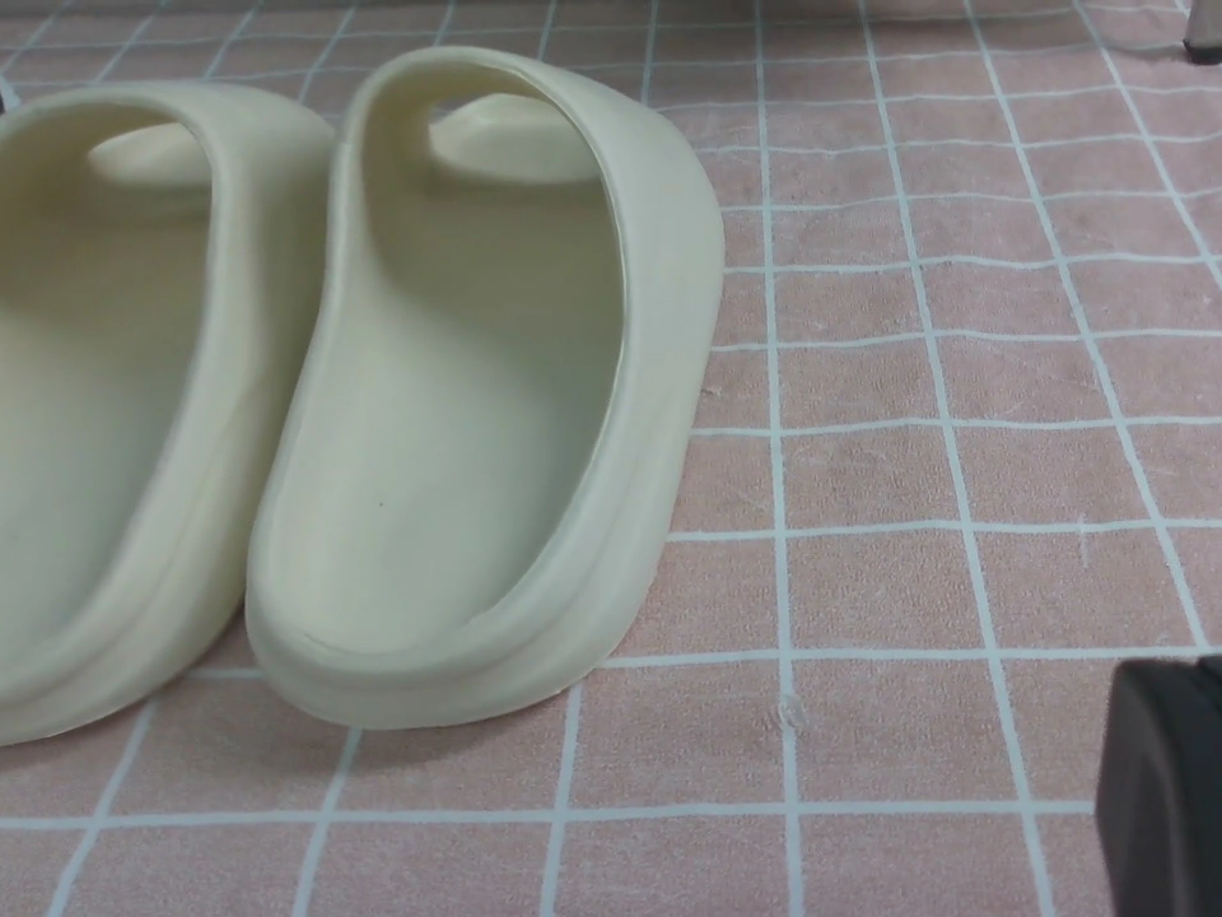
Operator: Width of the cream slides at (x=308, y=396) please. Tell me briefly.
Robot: The physical width of the cream slides at (x=308, y=396) comes out to 10 cm.
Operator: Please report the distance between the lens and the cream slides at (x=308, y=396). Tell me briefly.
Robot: The cream slides at (x=308, y=396) lies at roughly 29 cm from the camera.
